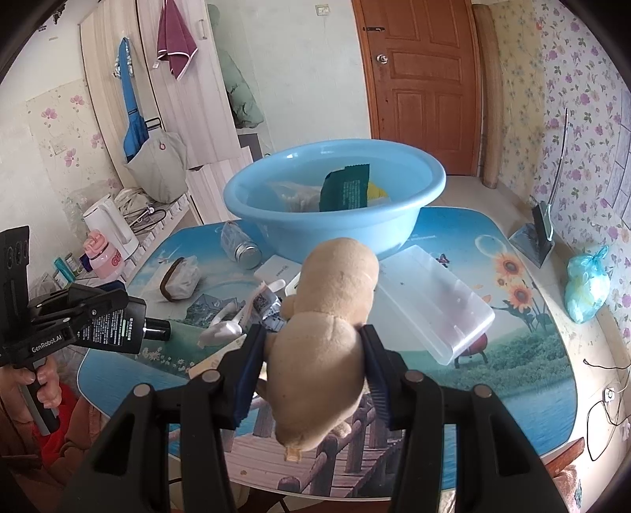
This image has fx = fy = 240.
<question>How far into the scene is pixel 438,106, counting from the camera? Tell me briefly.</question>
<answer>Looks like 1209 mm.</answer>
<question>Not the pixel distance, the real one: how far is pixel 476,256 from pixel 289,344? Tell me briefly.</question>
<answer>~254 mm</answer>
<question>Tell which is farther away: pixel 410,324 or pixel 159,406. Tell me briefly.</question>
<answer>Pixel 410,324 lies farther out.</answer>
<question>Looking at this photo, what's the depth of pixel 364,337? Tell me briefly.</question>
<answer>Looks like 102 mm.</answer>
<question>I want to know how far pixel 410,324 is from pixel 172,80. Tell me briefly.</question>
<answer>roughly 1101 mm</answer>
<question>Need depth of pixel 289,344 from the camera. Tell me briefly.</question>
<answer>Pixel 289,344 sits about 95 mm away.</answer>
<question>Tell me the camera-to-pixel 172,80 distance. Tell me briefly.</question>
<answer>I'd say 621 mm.</answer>
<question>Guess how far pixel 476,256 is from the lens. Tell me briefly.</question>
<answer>Its depth is about 240 mm.</answer>
